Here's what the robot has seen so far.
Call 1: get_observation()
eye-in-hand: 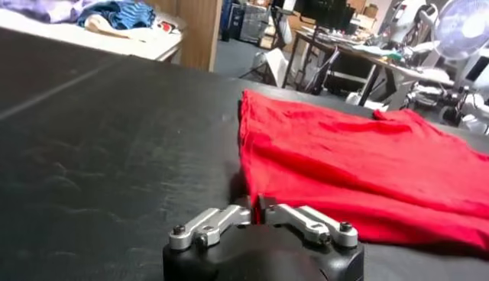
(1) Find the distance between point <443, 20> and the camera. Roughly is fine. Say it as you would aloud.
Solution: one thousand three hundred sixty-nine millimetres
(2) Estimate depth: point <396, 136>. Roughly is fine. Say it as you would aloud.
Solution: four hundred fifty-nine millimetres
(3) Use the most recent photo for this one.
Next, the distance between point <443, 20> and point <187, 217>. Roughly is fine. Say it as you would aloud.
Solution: one thousand seven hundred eighty-one millimetres
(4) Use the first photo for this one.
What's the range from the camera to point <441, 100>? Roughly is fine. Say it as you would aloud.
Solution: one thousand four hundred forty-seven millimetres
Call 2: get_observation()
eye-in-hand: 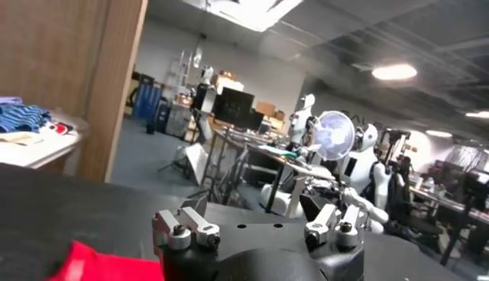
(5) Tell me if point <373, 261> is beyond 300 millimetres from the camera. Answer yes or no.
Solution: yes
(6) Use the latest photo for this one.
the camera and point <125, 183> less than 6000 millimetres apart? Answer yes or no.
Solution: yes
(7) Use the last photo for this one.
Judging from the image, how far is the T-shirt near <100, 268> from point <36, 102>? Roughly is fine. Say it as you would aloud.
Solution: one thousand two hundred one millimetres
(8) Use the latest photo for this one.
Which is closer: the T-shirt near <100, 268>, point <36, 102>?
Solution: the T-shirt near <100, 268>
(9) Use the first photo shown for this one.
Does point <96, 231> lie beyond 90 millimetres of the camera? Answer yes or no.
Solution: yes
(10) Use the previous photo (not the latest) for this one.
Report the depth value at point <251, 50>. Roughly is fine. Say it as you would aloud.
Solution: five thousand one hundred fifty-six millimetres
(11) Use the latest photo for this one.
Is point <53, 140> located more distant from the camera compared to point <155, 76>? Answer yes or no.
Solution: no
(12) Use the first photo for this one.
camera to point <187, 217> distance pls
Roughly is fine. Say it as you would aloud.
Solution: two hundred eight millimetres
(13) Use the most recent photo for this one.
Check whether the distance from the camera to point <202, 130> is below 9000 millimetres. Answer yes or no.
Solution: yes
